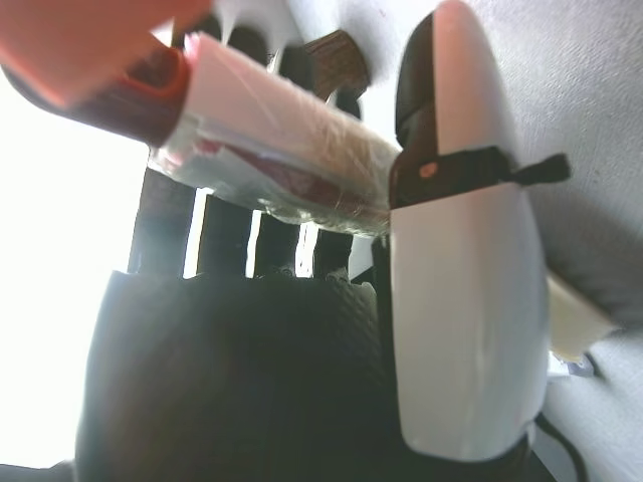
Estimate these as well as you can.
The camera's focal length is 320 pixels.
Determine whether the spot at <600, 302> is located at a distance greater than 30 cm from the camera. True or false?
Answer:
false
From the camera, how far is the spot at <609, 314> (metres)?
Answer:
Somewhere near 0.156 m.
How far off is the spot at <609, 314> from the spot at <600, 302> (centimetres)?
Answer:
Best guess: 0.7 cm.
